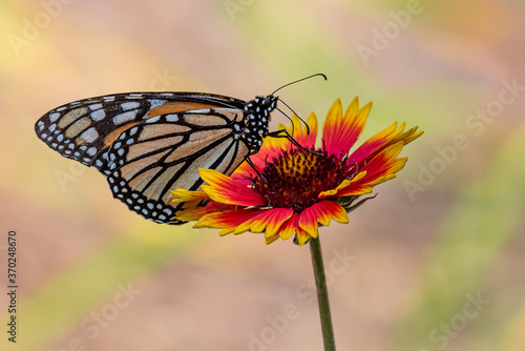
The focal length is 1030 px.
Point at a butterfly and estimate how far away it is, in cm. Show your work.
Position in the image: (159, 142)
Edges: (39, 138), (289, 136)
Apparent size = √((289 - 39)² + (138 - 136)²) = 250 px
True size ≈ 6.2 cm
Depth = focal length × true size / apparent size = 1030 × 6.2 / 250 = 25.5 cm
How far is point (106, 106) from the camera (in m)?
0.255
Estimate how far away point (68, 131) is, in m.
0.255
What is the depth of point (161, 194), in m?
0.249
